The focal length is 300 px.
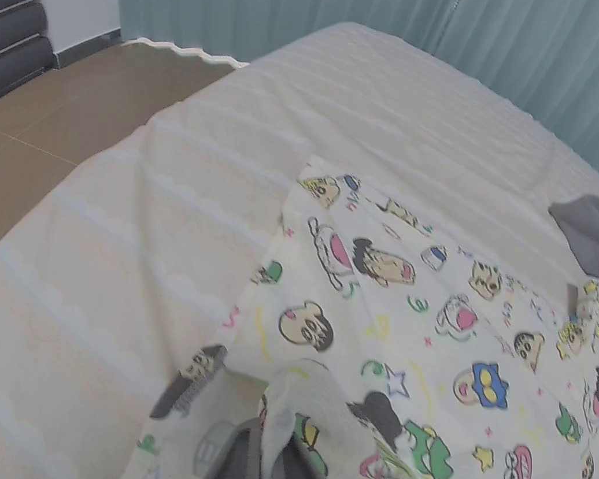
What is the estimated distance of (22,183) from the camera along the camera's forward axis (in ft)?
2.297

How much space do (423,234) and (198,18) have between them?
1677mm

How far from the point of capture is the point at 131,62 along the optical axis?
52.97 inches

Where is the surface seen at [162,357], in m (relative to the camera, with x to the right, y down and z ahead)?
(-0.086, 0.075, 0.169)

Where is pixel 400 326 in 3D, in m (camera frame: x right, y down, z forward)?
(0.082, 0.068, 0.230)

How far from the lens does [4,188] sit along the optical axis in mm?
674

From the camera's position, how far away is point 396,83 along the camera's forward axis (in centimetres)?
60.9

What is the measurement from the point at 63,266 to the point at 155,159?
0.146m

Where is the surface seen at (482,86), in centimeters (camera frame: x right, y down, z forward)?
(63.0, -52.9, 90.1)

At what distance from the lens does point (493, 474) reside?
170 millimetres

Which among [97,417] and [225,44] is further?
[225,44]

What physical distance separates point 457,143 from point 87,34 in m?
1.956

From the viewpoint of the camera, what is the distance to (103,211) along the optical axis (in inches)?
8.96

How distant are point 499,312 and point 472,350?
68 mm

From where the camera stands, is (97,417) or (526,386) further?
(526,386)

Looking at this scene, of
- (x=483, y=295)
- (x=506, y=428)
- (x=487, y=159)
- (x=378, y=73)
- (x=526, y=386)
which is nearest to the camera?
(x=506, y=428)

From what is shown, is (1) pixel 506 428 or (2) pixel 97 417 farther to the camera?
(1) pixel 506 428

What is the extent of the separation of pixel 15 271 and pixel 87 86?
1431 mm

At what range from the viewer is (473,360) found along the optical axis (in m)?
0.229

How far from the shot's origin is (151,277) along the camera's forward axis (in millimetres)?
203

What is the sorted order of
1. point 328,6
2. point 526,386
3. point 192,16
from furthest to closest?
point 192,16 → point 328,6 → point 526,386

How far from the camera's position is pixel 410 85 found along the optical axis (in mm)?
630

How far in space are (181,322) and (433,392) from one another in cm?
19.4
